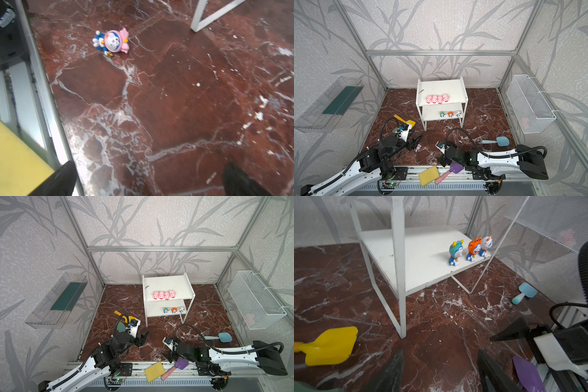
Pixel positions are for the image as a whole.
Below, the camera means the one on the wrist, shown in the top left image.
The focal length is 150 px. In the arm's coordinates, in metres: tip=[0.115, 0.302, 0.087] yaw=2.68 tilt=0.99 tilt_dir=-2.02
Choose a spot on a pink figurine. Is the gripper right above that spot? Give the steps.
Pink figurine: pixel (112, 42)
Going straight down, the gripper lands at: (147, 170)
Gap right in the picture ~ -0.049 m
Gap up in the picture ~ 0.149 m
Picture right, in the arm's axes = (cos(yaw), sin(yaw)) = (cos(2.68), sin(2.68)) = (-0.895, 0.445)
Picture up, in the arm's axes = (-sin(yaw), cos(yaw)) = (-0.445, -0.895)
Move = gap right * picture right + gap up * picture up = -0.049 * (-0.895, 0.445) + 0.149 * (-0.445, -0.895) = (-0.022, -0.155) m
New position = tip + move = (0.115, 0.302) + (-0.022, -0.155) = (0.093, 0.147) m
Length of the move = sqrt((-0.022)**2 + (-0.155)**2) = 0.157 m
Lined up (within 0.02 m)? 0.157 >= 0.02, so no
